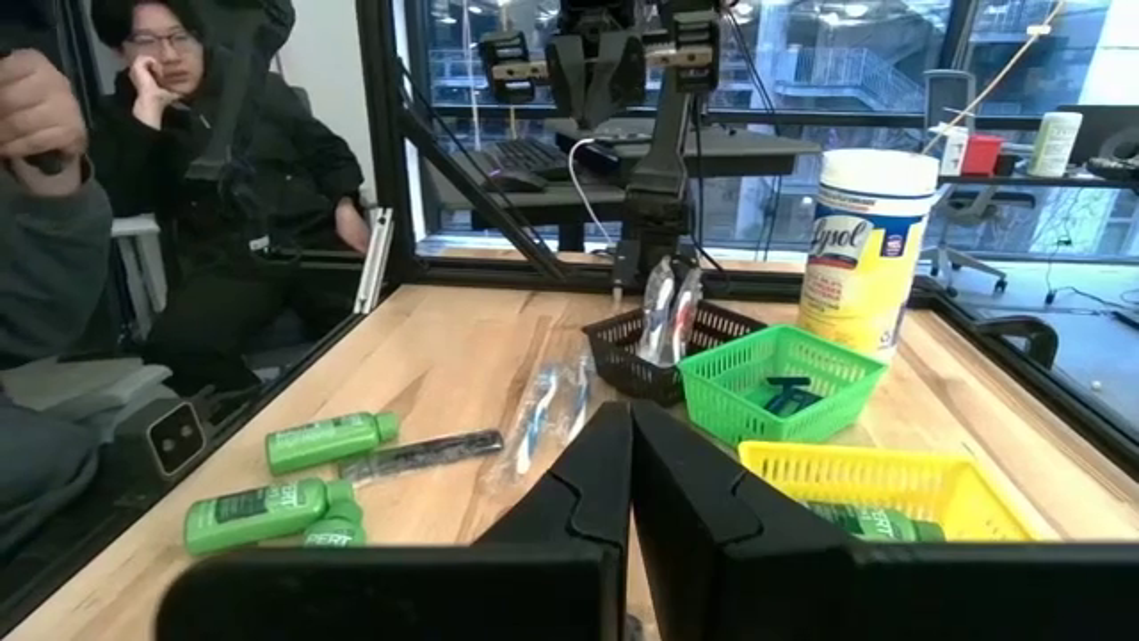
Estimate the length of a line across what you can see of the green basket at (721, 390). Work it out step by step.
Real size ≈ 16.5 cm
Edge pixels: (685, 389), (879, 380)
Size in pixels = √((879 − 685)² + (389 − 380)²) = 194 px
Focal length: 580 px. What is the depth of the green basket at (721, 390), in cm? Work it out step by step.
Depth = focal length × real size ÷ size in pixels = 580 × 16.5 ÷ 194 = 49.3 cm
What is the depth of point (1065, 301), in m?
3.093
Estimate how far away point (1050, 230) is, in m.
3.321
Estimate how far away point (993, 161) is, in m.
2.146
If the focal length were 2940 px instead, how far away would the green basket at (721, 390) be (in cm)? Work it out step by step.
Depth = focal length × real size ÷ size in pixels = 2940 × 16.5 ÷ 194 = 250.1 cm
